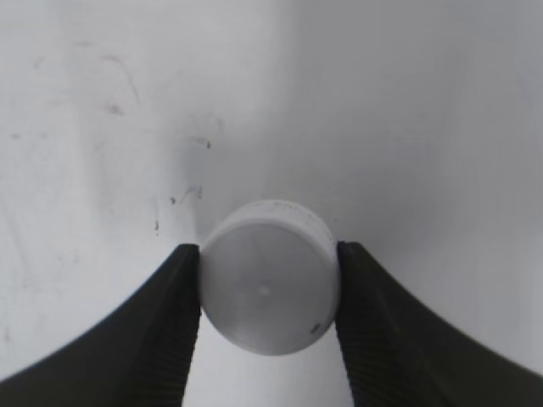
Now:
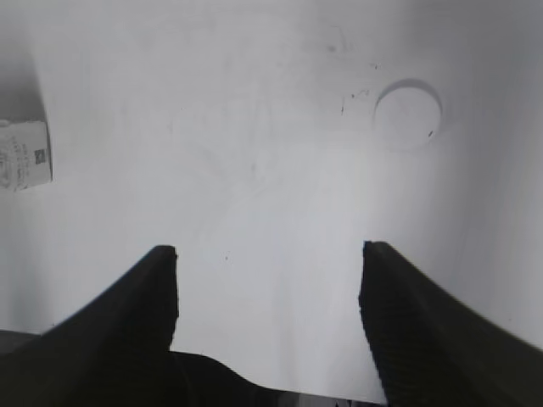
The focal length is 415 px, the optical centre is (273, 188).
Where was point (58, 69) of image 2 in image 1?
out of view
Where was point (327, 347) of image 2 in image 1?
out of view
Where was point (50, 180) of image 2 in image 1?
out of view
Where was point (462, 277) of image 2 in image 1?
out of view
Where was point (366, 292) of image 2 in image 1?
on the gripper
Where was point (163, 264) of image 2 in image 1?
on the gripper
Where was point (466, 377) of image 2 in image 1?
on the gripper
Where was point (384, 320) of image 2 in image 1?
on the gripper
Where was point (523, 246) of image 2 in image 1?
out of view
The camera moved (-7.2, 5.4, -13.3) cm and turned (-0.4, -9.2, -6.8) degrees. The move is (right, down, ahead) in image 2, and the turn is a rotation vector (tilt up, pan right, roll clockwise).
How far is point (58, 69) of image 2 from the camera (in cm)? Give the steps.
In image 1: out of view, so can't triangulate
Depth by eye ≈ 33.1 cm
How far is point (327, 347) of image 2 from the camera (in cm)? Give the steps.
In image 1: out of view, so can't triangulate
Depth by eye ≈ 32.1 cm
